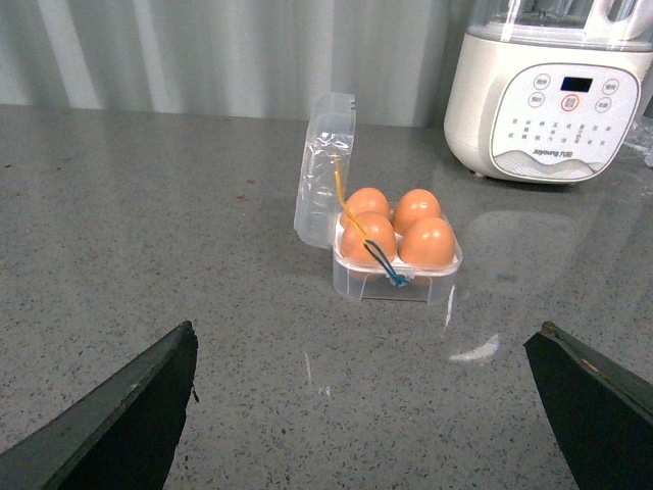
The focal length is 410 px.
How far are the pincers' tips from the egg at [418, 204] (cm)?
25.5

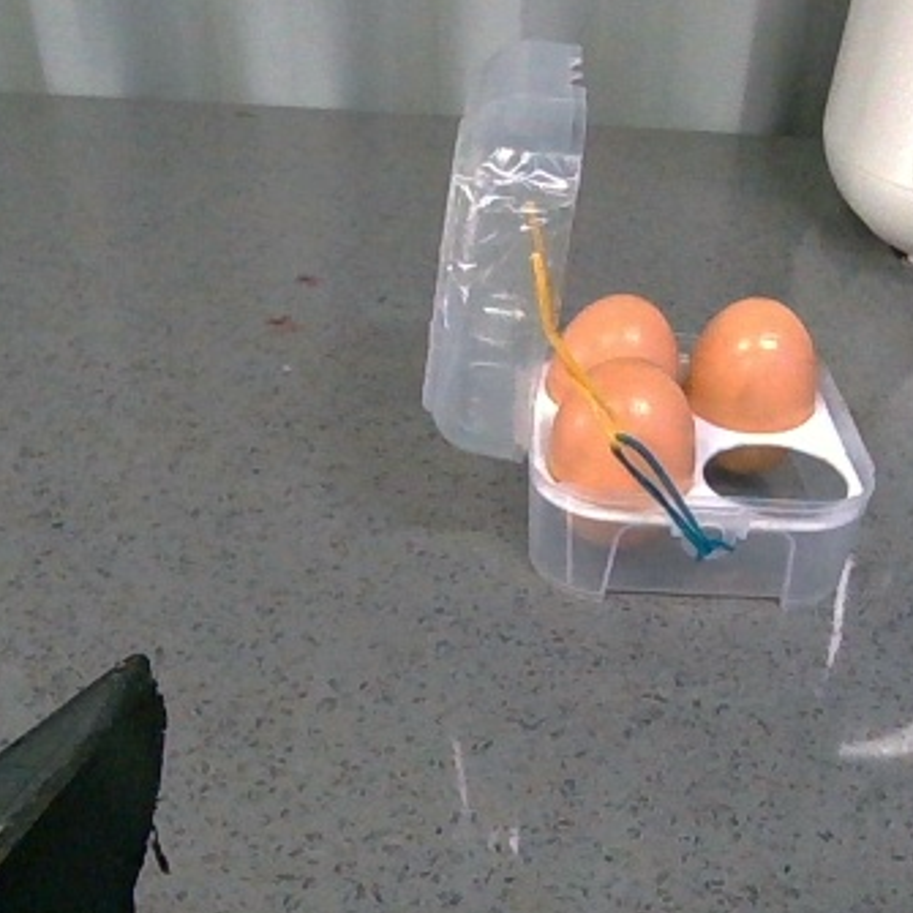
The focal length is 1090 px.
How far are the pincers' tips from the egg at [614, 328] (cm)?
24.7

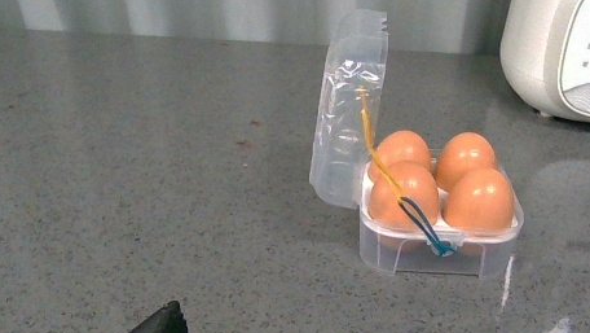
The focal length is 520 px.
How far are the pincers' tips from the egg at [467, 153] (cm)?
25.5

